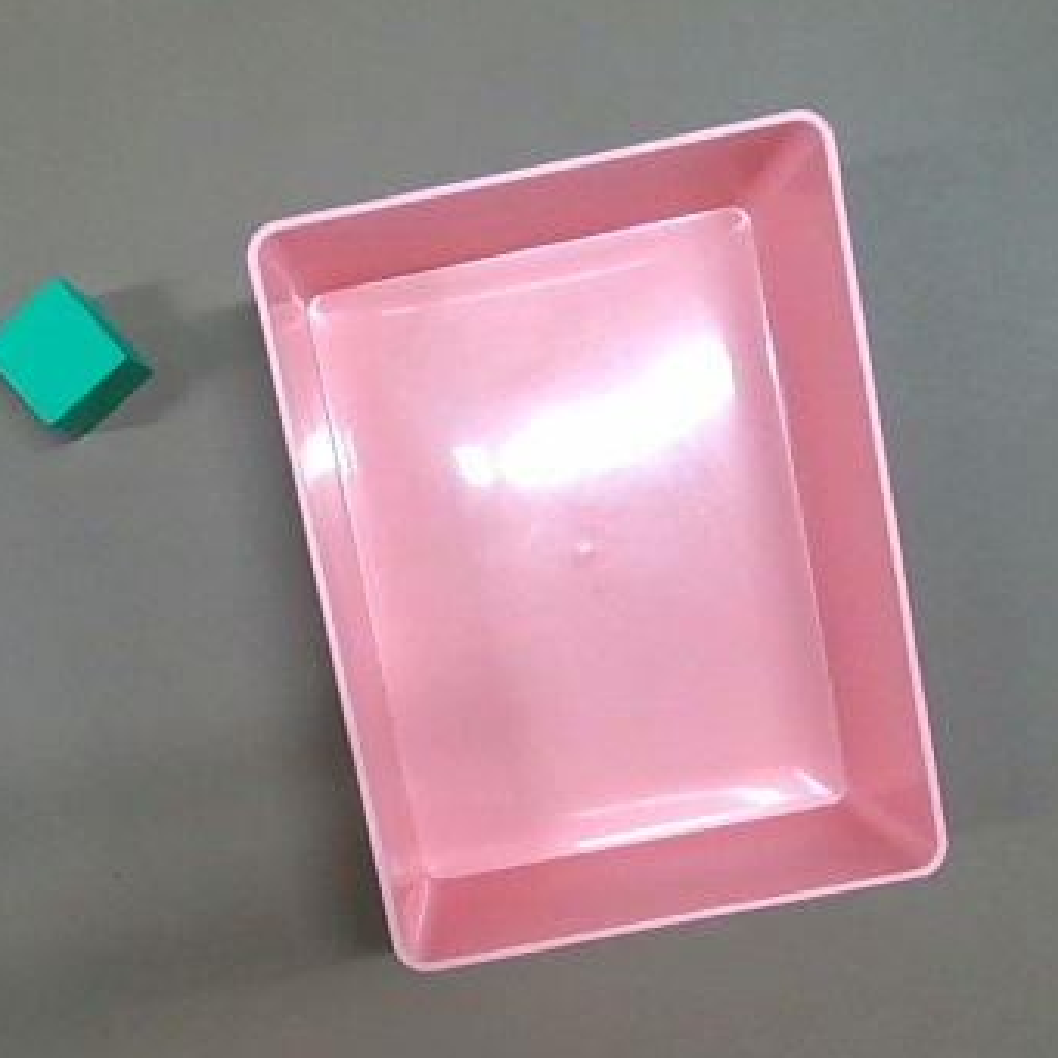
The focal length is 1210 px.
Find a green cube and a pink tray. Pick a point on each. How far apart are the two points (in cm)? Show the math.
Green cube: at (63, 355), depth ≈ 54.1 cm
Pink tray: at (578, 411), depth ≈ 58.5 cm
Gap across the image ≈ 23.8 cm
Depth gap = 58.5 − 54.1 = 4.4 cm
Total distance = √(gap across the image² + depth gap²) = √(23.8² + 4.4²) = 24.2 cm
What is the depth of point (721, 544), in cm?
59.1
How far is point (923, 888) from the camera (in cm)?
61.1
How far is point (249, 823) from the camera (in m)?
0.615
